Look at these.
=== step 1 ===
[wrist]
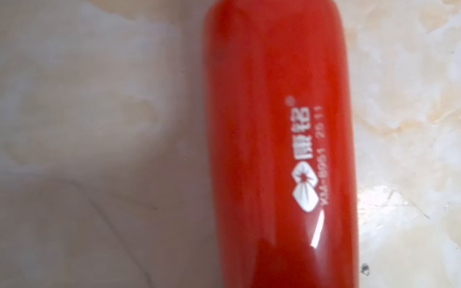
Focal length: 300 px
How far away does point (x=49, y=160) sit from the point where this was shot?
3.6 inches
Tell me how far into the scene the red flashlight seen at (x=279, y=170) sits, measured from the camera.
2.6 inches
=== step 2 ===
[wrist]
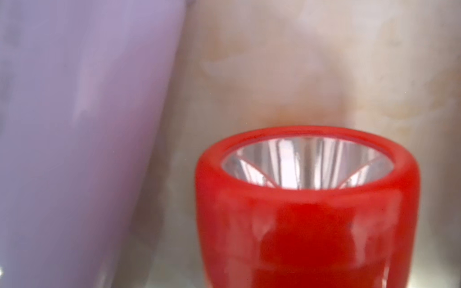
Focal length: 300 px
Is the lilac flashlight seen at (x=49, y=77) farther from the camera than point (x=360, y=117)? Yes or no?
no
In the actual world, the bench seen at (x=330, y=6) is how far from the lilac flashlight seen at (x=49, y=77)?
2.3 inches
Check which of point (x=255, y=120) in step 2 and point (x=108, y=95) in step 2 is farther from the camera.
point (x=255, y=120) in step 2
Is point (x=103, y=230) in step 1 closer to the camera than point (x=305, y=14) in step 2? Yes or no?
no
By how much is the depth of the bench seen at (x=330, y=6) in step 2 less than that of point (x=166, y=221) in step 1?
0.9 inches
